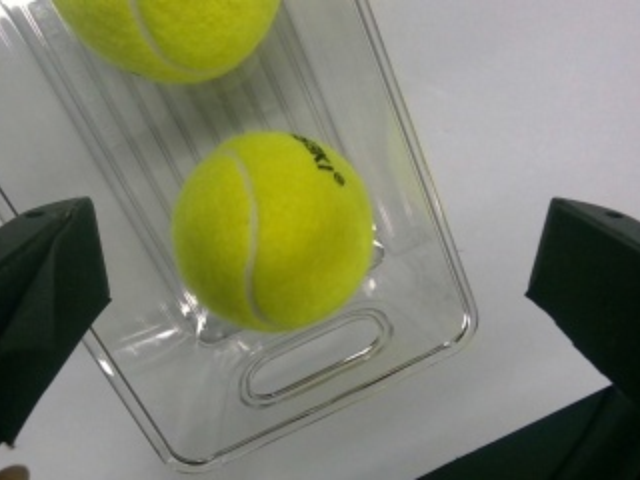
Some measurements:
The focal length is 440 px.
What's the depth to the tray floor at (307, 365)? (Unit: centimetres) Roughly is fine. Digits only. 20
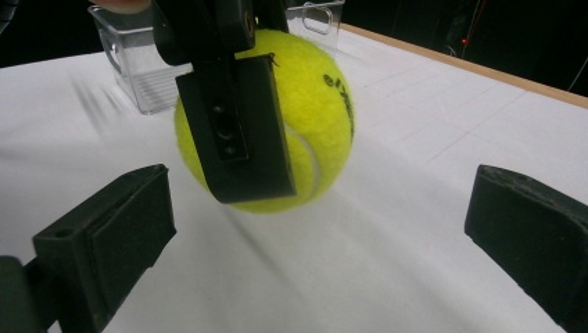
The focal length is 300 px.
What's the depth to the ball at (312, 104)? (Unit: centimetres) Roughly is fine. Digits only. 9
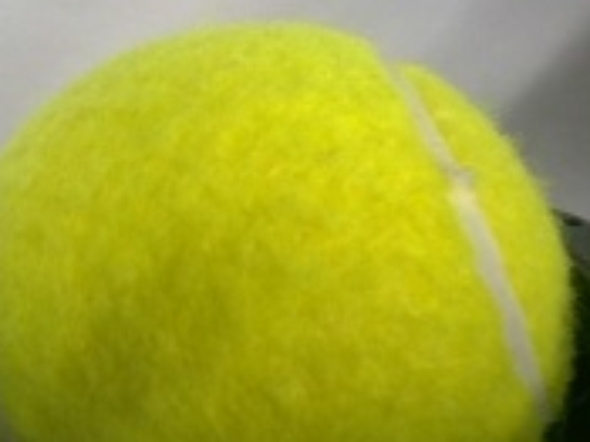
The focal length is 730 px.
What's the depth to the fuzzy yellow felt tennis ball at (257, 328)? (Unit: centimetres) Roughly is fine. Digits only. 5
